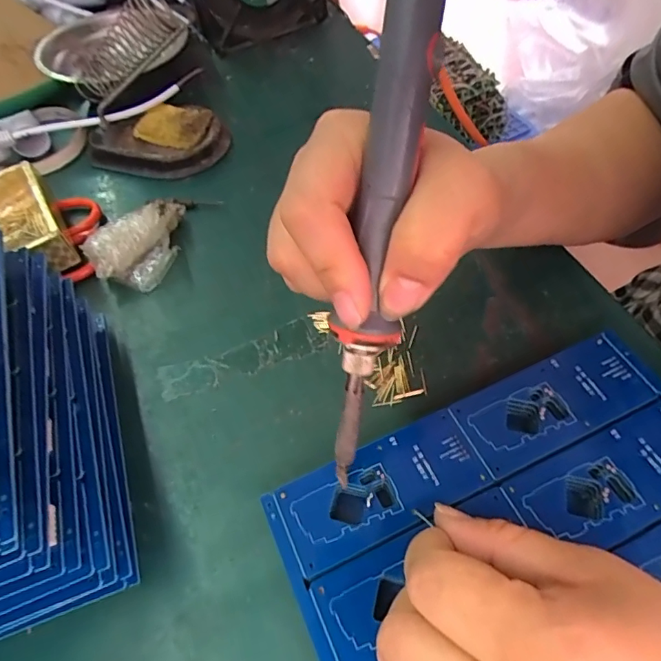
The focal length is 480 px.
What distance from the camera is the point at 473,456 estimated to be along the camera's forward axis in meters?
0.212

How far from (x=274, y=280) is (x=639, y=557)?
0.746 feet

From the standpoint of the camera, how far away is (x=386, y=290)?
164 millimetres

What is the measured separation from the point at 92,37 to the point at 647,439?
55.2cm

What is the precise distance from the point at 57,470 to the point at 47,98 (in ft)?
1.125

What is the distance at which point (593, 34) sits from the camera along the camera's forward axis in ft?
4.515

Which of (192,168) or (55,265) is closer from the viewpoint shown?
(55,265)

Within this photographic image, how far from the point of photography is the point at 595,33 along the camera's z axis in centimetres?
137.7

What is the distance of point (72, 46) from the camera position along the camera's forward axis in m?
0.455

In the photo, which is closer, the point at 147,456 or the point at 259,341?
the point at 147,456

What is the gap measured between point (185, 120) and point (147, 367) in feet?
0.703

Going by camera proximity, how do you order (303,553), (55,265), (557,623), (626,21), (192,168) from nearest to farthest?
(557,623), (303,553), (55,265), (192,168), (626,21)

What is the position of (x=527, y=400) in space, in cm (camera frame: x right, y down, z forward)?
(9.3, 3.3, 22.6)

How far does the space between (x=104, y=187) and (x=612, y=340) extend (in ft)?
1.186

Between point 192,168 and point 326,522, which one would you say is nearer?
point 326,522

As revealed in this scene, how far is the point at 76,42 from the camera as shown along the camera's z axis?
45.7 centimetres

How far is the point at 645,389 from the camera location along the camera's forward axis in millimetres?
223

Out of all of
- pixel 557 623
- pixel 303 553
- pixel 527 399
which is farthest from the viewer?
pixel 527 399

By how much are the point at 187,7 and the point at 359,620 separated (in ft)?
1.839

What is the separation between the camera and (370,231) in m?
0.163

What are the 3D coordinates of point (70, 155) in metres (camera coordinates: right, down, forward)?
(-0.215, -0.145, 0.399)

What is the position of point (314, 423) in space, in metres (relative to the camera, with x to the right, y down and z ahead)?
(-0.008, 0.048, 0.245)

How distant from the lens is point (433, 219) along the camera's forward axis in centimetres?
15.0
